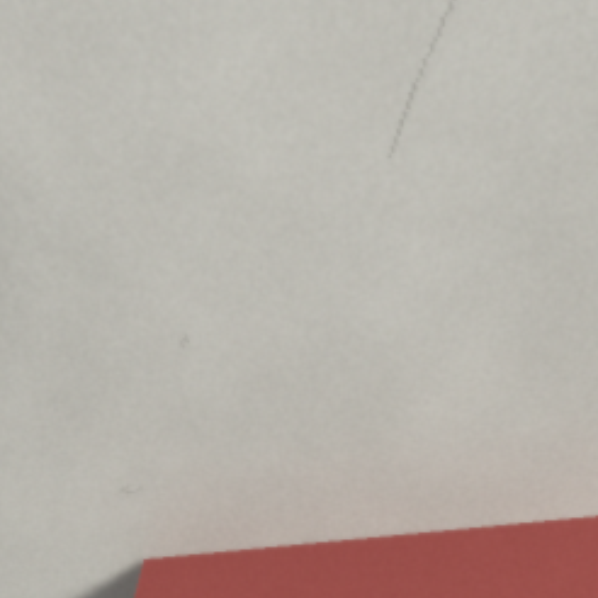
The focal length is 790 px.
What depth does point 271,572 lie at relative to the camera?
0.114 metres

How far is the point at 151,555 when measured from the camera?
0.120 meters

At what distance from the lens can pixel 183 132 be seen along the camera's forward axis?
88 millimetres

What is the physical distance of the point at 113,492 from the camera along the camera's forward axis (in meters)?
0.114

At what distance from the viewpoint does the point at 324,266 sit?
3.73 inches
